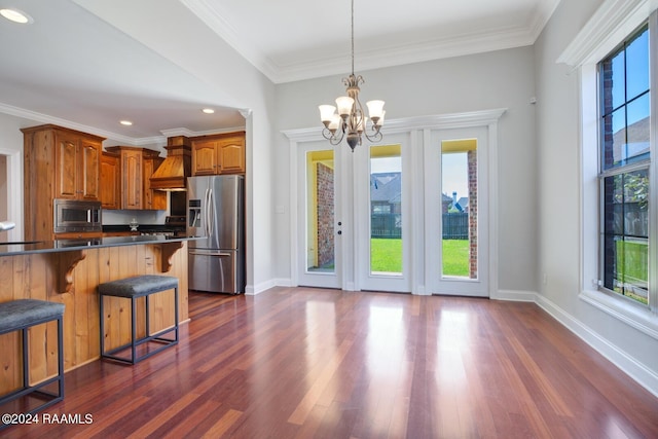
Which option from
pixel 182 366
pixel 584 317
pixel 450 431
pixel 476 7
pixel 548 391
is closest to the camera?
pixel 450 431

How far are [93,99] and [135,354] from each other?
132 inches

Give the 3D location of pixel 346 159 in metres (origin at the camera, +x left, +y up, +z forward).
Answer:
(-0.26, 0.85, 4.55)

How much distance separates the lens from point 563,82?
3.07 metres

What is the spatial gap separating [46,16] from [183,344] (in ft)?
8.73

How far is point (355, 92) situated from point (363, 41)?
5.67 ft

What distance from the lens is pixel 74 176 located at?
472cm

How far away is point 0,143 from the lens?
4309 mm

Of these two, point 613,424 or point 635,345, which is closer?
point 613,424

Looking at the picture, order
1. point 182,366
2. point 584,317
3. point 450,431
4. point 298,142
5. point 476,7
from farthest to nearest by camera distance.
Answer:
point 298,142, point 476,7, point 584,317, point 182,366, point 450,431

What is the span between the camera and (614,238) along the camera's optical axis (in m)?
2.52

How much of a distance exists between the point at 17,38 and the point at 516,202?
5.16m

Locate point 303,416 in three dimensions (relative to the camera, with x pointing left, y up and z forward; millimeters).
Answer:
(133, -1039, 1685)

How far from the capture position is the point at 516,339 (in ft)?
8.91

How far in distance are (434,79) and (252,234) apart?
3.18 meters

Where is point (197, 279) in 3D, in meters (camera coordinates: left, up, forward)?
(1.90, -0.86, 4.64)

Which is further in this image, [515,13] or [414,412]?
[515,13]

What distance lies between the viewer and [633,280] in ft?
7.55

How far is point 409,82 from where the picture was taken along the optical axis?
4285 millimetres

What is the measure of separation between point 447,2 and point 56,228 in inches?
224

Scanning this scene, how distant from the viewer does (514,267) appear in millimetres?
3953

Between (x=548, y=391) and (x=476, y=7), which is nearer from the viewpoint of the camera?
(x=548, y=391)

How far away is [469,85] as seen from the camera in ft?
13.4
